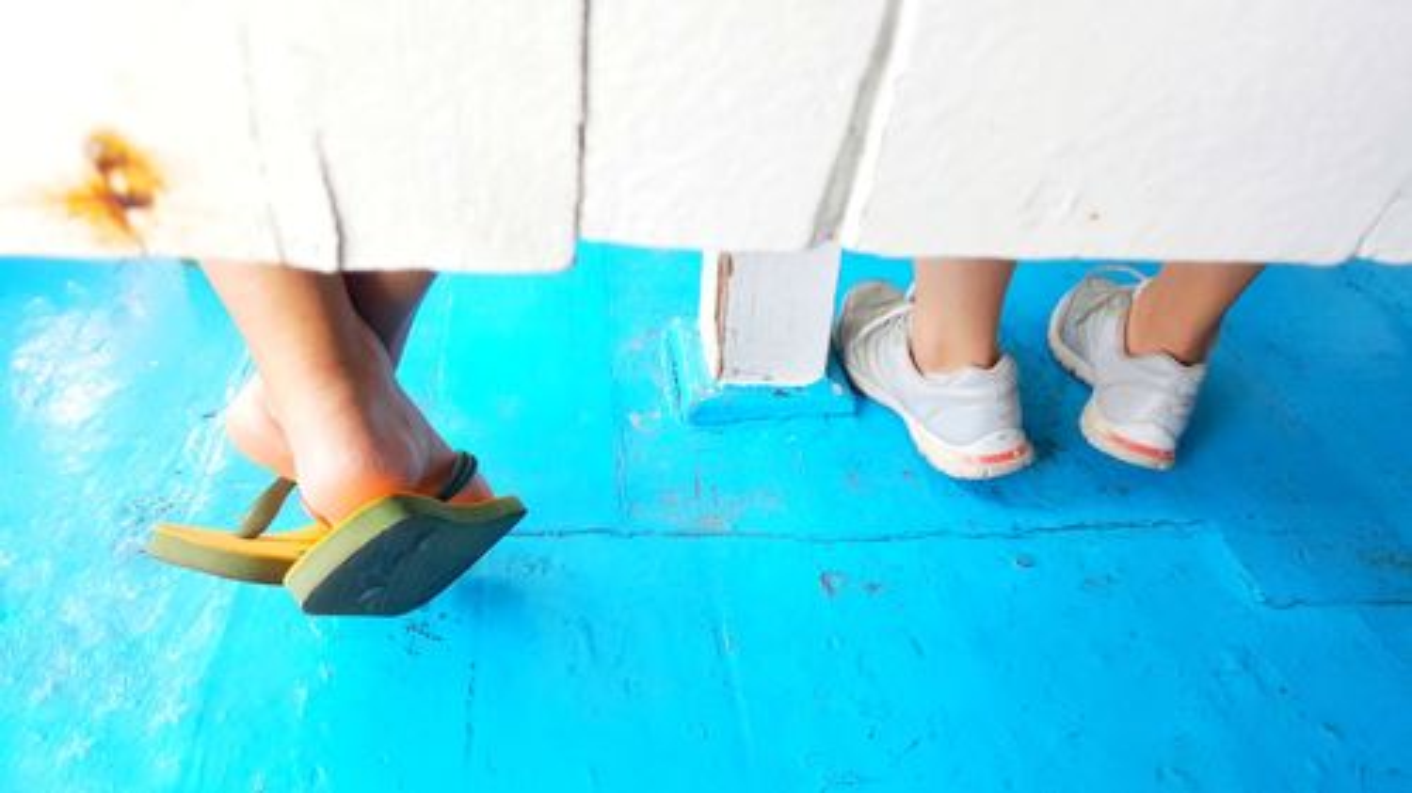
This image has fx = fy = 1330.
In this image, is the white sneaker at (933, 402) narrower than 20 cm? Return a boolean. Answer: true
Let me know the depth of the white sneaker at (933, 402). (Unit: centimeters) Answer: 99.1 cm
